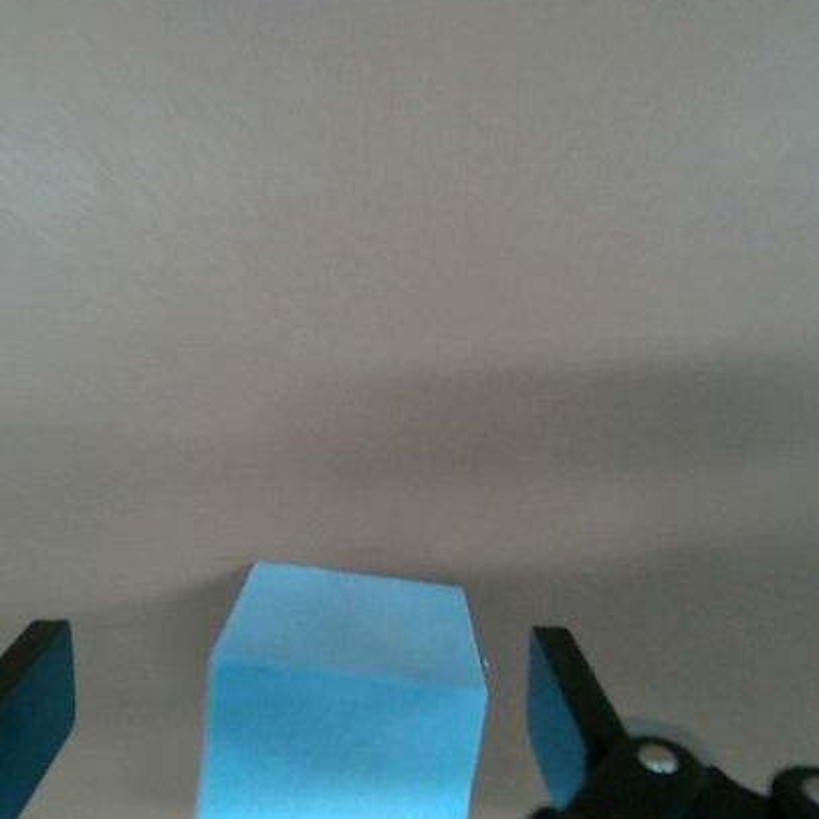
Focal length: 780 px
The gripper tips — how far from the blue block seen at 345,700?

roughly 0.5 in

